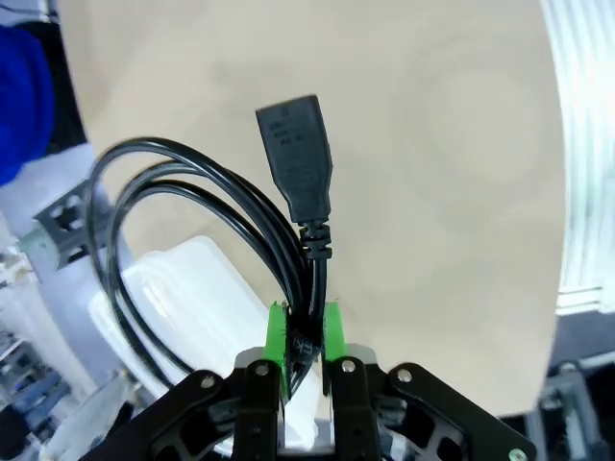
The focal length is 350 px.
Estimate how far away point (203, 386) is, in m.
0.10
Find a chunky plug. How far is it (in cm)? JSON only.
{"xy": [298, 163], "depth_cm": 12.5}
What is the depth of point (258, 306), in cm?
45.2
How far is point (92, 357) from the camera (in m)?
2.59
